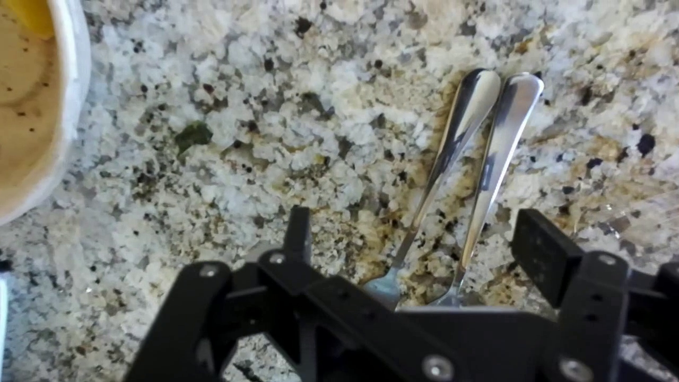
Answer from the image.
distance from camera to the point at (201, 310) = 3.6 in
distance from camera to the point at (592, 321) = 3.3 in
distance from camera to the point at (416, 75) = 8.4 in
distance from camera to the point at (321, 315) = 3.5 in
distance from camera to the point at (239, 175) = 9.7 in
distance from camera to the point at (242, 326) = 4.5 in
